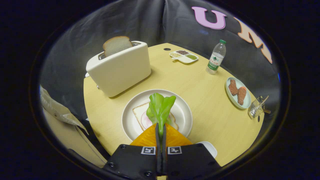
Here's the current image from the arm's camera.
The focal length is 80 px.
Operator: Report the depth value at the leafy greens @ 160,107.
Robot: Roughly 14.2 cm.
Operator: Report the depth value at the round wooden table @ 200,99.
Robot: Roughly 28.9 cm.
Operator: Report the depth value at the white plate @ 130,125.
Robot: Roughly 21.1 cm.
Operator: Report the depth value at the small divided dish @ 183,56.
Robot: Roughly 44.2 cm.
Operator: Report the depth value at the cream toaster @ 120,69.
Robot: Roughly 22.1 cm.
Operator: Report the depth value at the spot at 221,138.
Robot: Roughly 18.9 cm.
